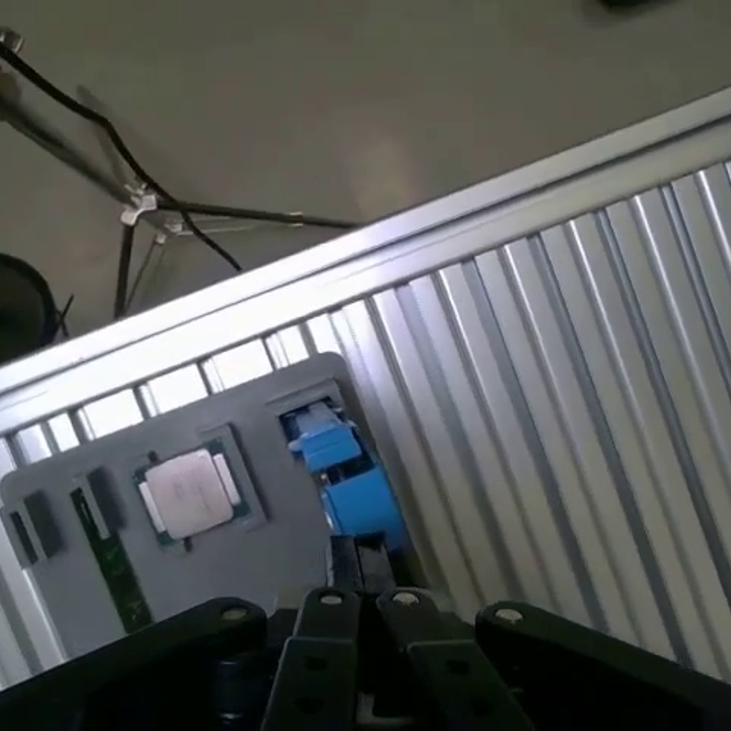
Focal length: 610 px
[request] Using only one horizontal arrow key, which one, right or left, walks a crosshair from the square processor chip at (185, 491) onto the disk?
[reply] Right.
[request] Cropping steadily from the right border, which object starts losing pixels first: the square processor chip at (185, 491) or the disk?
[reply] The disk.
